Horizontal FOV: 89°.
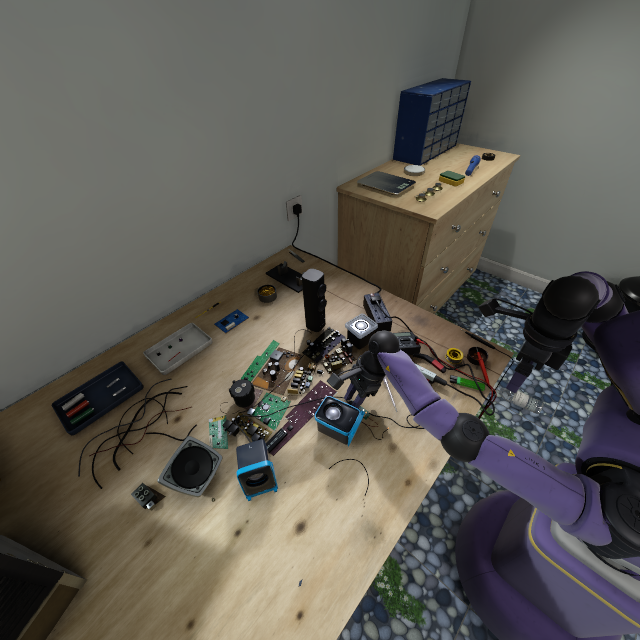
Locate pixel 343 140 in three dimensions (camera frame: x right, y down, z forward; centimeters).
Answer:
(10.0, -76.3, 138.6)

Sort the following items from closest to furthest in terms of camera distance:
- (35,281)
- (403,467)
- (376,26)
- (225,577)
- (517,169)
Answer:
(225,577)
(403,467)
(35,281)
(376,26)
(517,169)

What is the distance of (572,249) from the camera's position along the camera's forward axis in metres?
1.886

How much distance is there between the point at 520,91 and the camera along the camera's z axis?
166.7 centimetres

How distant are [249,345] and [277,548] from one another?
50.7cm

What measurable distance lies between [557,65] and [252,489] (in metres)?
2.158

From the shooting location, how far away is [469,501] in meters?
1.264

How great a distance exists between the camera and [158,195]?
925mm

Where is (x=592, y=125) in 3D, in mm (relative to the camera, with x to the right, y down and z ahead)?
(1300, -928, 1556)

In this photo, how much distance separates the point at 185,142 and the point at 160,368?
24.93 inches

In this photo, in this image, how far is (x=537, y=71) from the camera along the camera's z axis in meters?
1.585

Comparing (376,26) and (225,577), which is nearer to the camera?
(225,577)

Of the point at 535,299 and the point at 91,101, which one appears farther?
the point at 535,299

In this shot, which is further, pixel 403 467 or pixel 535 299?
pixel 535 299

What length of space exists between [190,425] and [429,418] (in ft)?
1.771

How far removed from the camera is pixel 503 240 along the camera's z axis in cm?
212.0

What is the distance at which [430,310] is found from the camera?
5.936 feet

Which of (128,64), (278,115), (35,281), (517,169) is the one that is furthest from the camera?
(517,169)

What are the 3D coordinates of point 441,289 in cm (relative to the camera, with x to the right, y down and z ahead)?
(66.4, -16.7, 178.2)

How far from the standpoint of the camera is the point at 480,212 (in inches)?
65.72

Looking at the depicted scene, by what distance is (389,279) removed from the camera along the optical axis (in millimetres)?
1588

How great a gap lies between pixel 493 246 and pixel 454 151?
73.1 cm

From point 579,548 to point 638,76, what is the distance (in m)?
1.847
